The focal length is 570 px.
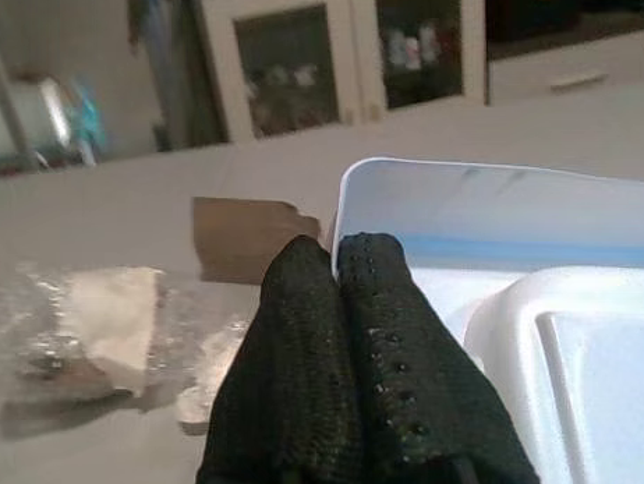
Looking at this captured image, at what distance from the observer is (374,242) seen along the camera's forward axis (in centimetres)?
9.2

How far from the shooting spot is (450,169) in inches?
4.85

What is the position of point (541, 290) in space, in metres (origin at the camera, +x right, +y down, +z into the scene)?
(0.050, 0.011, 0.133)

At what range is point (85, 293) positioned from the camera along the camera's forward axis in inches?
10.83

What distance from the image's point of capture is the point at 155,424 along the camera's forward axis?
0.883 feet

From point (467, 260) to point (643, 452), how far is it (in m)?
0.06

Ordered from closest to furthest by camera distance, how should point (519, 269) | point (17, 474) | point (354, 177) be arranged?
1. point (354, 177)
2. point (519, 269)
3. point (17, 474)

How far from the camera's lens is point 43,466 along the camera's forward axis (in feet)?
0.84

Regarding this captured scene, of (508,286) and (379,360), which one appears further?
(508,286)

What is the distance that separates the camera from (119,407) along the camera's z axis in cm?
28.0

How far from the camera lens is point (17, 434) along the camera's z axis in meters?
0.28

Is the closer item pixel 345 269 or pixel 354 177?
pixel 345 269

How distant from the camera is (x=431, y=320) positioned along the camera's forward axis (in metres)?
0.07

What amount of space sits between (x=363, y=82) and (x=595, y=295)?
4.475 ft

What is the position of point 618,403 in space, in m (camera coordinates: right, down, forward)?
(0.056, 0.031, 0.112)

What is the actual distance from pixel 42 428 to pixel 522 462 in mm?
275

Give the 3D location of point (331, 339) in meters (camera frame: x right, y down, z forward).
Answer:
(0.001, 0.012, 0.068)

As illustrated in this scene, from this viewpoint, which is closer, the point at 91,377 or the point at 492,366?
the point at 492,366

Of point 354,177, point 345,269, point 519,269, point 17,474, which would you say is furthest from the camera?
point 17,474

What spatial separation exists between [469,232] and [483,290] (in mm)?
15

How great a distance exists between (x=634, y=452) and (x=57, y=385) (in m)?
0.25

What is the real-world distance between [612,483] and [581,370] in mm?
21

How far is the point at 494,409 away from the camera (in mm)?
63
